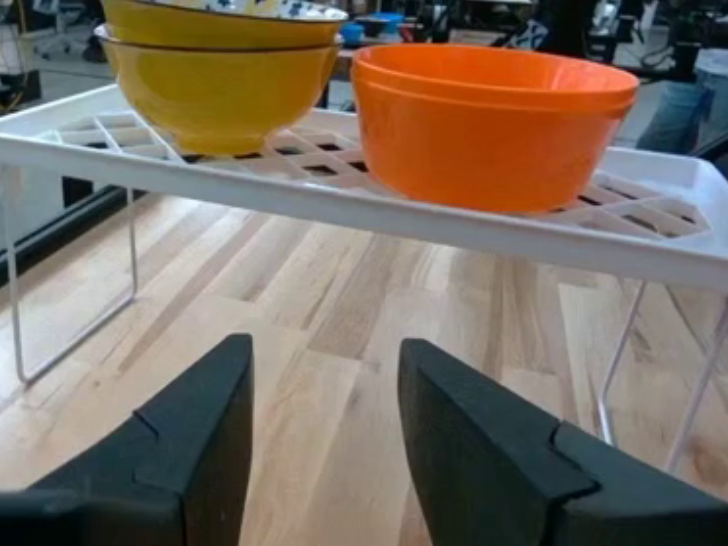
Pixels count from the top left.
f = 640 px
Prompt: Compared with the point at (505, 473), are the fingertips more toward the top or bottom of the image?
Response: Top.

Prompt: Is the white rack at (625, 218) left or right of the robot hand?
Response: Right.

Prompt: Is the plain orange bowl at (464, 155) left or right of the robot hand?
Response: Right.

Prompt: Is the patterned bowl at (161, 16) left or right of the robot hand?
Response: Left.

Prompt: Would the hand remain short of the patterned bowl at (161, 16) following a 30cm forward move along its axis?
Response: No.

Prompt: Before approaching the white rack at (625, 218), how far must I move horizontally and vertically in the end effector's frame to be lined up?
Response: Right: 13.9cm and down: 2.1cm.

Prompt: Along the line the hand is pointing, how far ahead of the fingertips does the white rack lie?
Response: 16.8cm.

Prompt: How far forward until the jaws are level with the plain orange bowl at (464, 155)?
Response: 14.7cm.

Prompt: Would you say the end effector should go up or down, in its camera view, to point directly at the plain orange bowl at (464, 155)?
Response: Up.

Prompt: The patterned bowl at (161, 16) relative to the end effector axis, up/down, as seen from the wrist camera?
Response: Up: 6.1cm.

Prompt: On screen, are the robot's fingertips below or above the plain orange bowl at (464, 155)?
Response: Below.

